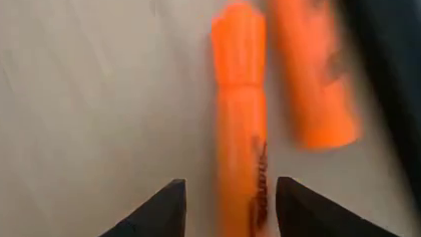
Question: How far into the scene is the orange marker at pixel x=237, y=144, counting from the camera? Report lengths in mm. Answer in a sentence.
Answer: It's roughly 105 mm from the lens.

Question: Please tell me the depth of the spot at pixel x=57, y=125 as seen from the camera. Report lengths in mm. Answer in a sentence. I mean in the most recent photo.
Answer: It's roughly 113 mm from the lens.

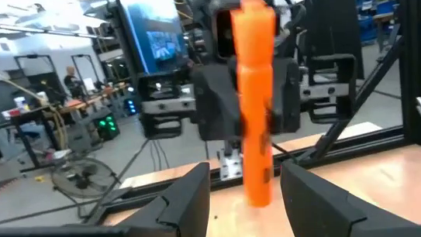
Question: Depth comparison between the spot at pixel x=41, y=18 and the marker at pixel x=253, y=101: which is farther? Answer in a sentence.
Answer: The more distant is the spot at pixel x=41, y=18.

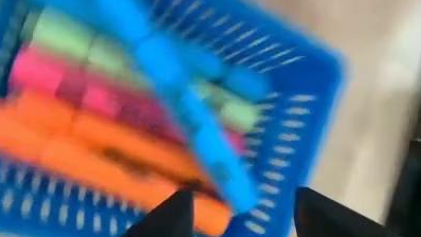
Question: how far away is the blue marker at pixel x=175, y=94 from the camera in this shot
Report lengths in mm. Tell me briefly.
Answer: Estimated at 151 mm.

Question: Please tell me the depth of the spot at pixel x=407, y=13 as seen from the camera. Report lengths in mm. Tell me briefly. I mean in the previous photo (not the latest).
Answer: 461 mm.

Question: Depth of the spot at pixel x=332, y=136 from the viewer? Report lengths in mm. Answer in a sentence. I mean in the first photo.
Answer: Its depth is about 115 mm.

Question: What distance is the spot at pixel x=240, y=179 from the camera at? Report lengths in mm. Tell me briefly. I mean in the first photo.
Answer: Approximately 103 mm.

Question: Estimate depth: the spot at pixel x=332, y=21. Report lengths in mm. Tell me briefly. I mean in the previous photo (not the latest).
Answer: 3480 mm or so.

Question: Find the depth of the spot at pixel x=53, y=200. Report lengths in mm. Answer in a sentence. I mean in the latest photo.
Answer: I'd estimate 140 mm.

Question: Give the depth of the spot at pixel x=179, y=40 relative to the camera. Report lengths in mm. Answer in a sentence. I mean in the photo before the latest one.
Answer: That's 1333 mm.

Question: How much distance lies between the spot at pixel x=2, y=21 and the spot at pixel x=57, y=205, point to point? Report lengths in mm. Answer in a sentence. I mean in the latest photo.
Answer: The distance is about 74 mm.

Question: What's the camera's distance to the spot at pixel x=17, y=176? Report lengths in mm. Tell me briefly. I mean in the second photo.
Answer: About 3763 mm from the camera.

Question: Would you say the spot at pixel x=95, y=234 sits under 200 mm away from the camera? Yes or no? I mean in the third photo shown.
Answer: yes

